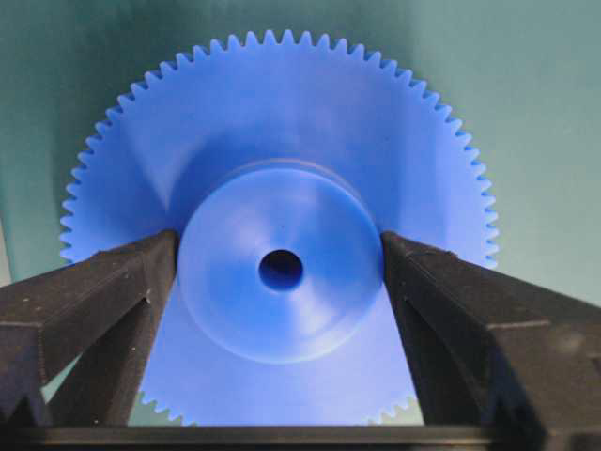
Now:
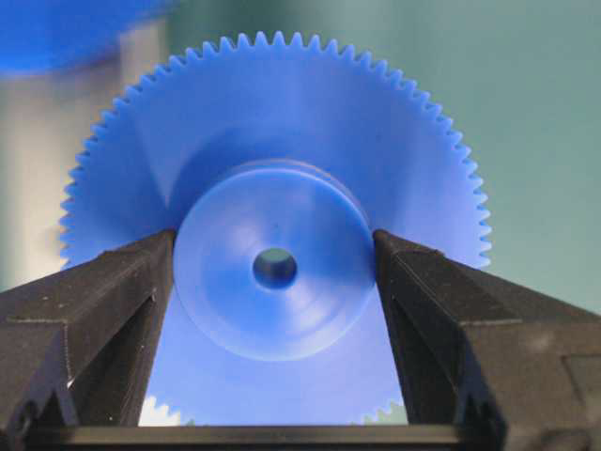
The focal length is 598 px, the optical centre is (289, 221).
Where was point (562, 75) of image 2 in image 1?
out of view
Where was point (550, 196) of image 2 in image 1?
[592, 170]
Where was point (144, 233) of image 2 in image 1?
moved
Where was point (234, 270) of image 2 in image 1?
moved
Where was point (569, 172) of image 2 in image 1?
out of view
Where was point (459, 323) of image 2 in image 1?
on the gripper
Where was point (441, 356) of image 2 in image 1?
on the gripper
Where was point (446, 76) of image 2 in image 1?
out of view
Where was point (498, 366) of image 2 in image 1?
on the gripper
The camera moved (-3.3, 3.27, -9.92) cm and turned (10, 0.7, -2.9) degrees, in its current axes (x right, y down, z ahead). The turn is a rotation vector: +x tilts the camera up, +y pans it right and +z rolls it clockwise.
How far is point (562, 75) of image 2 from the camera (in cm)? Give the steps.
Same point in image 1: out of view, so can't triangulate
Estimated depth: about 27.8 cm
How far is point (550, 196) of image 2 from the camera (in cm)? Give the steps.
Same point in image 1: (592, 170)
Lens distortion: small
Without the rotation = (592, 170) rotated by (-10, -0.7, 2.9) degrees = (583, 290)
Disparity in y = 290 - 196 = 94 px
Pixels from centre = 290 - 221 = 69 px
Depth = (focal length * move down - pixels from centre * move ahead) / disparity = (598 * 3.27 - 69 * (-9.92)) / 94 = (1955.46 - (-684.48)) / 94 = 2639.94 / 94 = 28.1 cm
